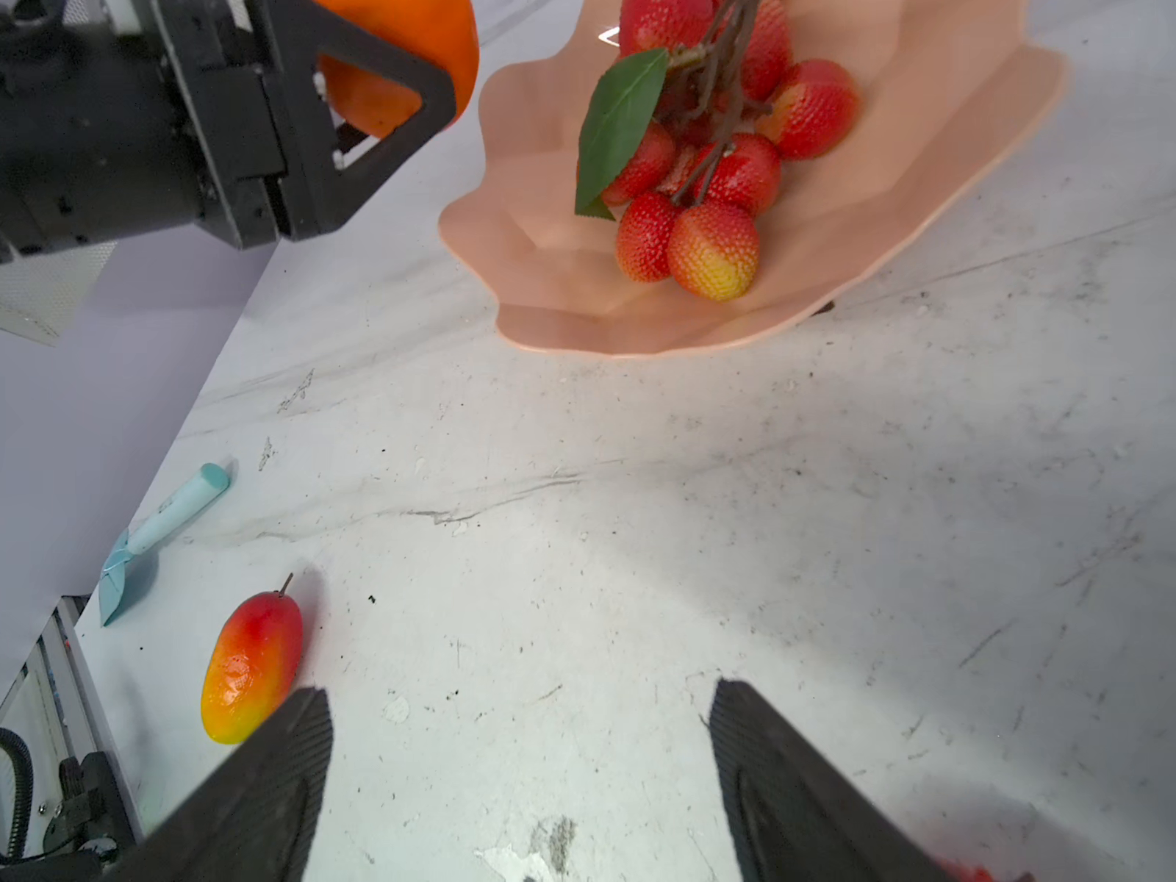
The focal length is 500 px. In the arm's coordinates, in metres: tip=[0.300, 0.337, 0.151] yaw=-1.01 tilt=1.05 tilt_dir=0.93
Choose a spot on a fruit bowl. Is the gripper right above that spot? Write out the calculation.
Fruit bowl: at (961, 90)
Spot straight below the gripper: (692, 702)
Offset right in the picture ≈ 0.138 m
Offset up in the picture ≈ 0.182 m
Picture right, in the arm's axes = (cos(yaw), sin(yaw)) = (cos(-1.01), sin(-1.01)) = (0.532, -0.847)
Picture up, in the arm's axes = (-sin(yaw), cos(yaw)) = (0.847, 0.532)
Move = offset right · picture right + offset up · picture up = 0.138 · (0.532, -0.847) + 0.182 · (0.847, 0.532) = (0.228, -0.020) m
New position = tip + move = (0.300, 0.337) + (0.228, -0.020) = (0.528, 0.317) m
Distance to move = √(0.228² + (-0.020)²) = 0.229 m
Lined up (within 0.02 m)? 0.229 ≥ 0.02, so no
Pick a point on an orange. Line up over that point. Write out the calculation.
Orange: at (452, 38)
Spot straight below the gripper: (692, 702)
Offset right in the picture ≈ -0.016 m
Offset up in the picture ≈ 0.211 m
Picture right, in the arm's axes = (cos(yaw), sin(yaw)) = (cos(-1.01), sin(-1.01)) = (0.532, -0.847)
Picture up, in the arm's axes = (-sin(yaw), cos(yaw)) = (0.847, 0.532)
Move = offset right · picture right + offset up · picture up = -0.016 · (0.532, -0.847) + 0.211 · (0.847, 0.532) = (0.170, 0.126) m
New position = tip + move = (0.300, 0.337) + (0.170, 0.126) = (0.470, 0.463) m
Distance to move = √(0.170² + 0.126²) = 0.212 m
Lined up to begin with (within 0.02 m)? 0.212 ≥ 0.02, so no
